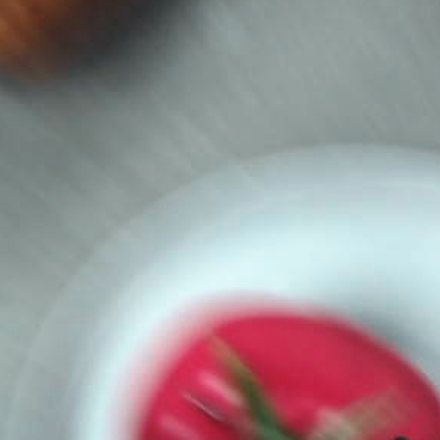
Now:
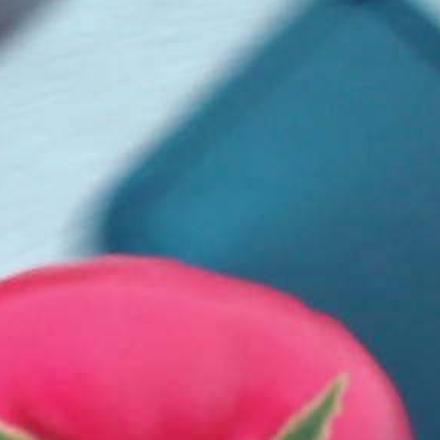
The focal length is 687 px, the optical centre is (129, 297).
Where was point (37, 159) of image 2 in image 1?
out of view
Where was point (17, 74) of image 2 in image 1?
out of view
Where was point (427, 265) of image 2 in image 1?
out of view
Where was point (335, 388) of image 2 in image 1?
moved
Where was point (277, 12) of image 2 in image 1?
out of view
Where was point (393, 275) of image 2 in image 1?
out of view
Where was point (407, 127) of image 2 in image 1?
out of view
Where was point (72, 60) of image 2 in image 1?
out of view
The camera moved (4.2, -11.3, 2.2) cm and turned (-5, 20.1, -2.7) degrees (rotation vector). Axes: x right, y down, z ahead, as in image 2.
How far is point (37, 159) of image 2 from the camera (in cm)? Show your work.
Match in image 1: out of view, so can't triangulate
Estimated depth: about 23.9 cm
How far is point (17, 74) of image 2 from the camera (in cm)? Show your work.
Match in image 1: out of view, so can't triangulate
Estimated depth: about 24.5 cm
